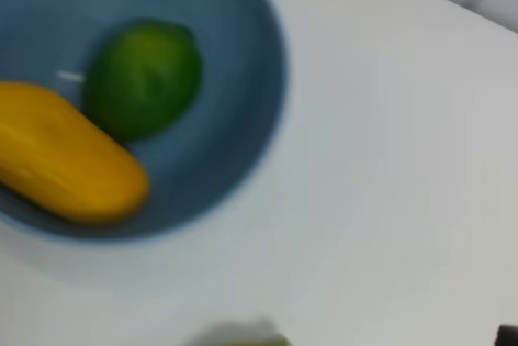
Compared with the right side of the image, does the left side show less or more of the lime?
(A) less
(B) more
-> B
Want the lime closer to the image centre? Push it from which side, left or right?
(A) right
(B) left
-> B
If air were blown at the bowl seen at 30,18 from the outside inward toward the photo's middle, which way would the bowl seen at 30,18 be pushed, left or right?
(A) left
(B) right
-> B
